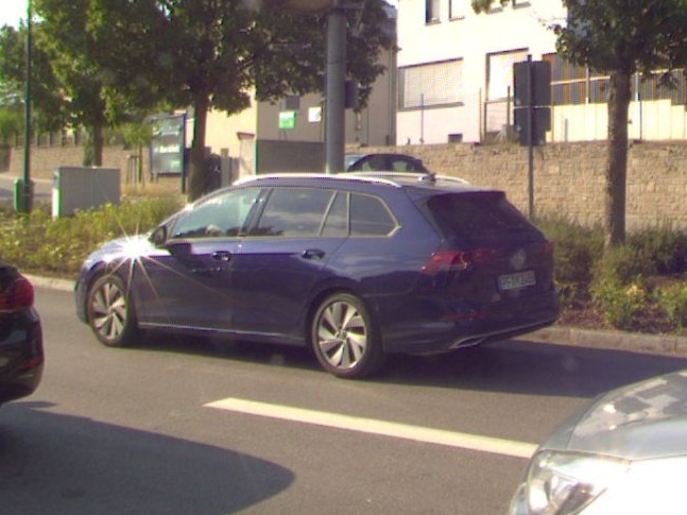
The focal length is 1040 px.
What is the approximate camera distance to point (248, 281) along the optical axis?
834 centimetres

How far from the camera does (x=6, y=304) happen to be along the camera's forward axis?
6025 millimetres

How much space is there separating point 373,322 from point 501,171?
81.8ft

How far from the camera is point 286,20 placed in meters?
18.4

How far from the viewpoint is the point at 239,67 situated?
1796 centimetres

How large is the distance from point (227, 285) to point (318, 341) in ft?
3.20

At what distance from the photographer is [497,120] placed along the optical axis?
3894 cm

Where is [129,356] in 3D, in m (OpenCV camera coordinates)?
(-1.73, 0.76, 9.01)

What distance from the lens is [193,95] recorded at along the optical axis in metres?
19.8

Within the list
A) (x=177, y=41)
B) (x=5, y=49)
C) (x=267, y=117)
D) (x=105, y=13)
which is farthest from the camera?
(x=267, y=117)

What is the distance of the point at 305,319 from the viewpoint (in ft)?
26.2

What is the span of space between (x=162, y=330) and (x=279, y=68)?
9.90 metres

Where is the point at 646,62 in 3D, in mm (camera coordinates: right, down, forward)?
(3745, -2310, 12411)

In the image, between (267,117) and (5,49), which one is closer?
(5,49)

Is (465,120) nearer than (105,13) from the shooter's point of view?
No

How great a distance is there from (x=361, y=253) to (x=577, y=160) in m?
22.7

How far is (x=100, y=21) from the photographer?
57.7ft

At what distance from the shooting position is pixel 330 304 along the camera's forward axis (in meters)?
7.80

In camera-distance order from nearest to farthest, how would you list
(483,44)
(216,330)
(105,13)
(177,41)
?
1. (216,330)
2. (105,13)
3. (177,41)
4. (483,44)

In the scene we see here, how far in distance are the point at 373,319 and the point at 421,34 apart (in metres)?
36.5

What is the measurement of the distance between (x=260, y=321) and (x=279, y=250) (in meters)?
0.54

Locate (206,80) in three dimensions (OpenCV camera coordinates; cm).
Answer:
(-237, -301, 1862)

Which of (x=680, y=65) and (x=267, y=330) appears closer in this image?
(x=267, y=330)
